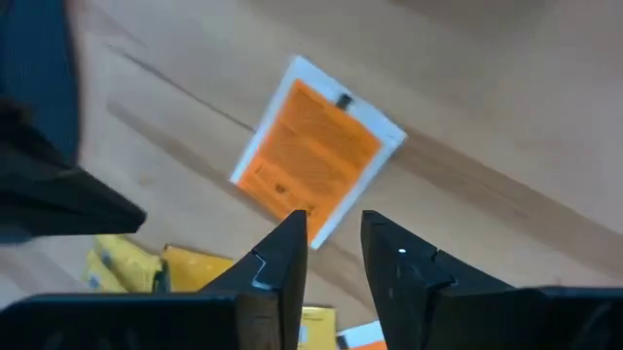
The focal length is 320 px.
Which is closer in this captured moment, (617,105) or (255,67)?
(617,105)

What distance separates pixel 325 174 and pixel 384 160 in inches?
1.26

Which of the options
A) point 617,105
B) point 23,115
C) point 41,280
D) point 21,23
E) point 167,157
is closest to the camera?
point 617,105

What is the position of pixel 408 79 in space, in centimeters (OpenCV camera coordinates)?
(4.5, -4.3, 14.4)

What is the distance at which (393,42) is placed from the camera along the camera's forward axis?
0.470ft

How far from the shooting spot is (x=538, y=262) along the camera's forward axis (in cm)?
13.9

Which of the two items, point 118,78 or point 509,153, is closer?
point 509,153

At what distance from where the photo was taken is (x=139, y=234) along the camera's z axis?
0.245 metres

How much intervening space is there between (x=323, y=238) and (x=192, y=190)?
0.316ft

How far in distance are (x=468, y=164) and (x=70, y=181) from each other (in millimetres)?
172

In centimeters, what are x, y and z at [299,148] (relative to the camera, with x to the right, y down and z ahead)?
(-0.5, -1.4, 17.2)

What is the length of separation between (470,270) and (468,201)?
89 millimetres

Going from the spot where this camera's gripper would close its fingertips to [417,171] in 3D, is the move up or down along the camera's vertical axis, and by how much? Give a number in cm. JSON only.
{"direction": "up", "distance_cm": 1.9}

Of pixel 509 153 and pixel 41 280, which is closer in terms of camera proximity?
pixel 509 153

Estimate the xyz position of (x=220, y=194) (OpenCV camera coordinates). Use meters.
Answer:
(-0.057, 0.014, 0.204)

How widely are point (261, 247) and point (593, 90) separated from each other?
136 mm

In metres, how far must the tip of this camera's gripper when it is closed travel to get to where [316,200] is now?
0.066

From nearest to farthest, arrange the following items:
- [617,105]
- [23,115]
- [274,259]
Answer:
[274,259] → [617,105] → [23,115]

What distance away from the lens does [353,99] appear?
15.5 cm

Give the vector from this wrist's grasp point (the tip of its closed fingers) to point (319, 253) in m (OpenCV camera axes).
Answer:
(-0.004, 0.027, 0.074)

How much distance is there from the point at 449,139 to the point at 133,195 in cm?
21.9

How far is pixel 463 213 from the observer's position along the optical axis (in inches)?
5.80

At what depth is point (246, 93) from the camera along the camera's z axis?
0.180m

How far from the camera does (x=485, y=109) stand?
0.135 metres

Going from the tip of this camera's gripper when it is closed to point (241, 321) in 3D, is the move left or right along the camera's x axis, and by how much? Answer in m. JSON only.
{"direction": "left", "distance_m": 0.018}

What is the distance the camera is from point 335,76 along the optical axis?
6.19 inches

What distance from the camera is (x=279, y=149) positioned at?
17.7cm
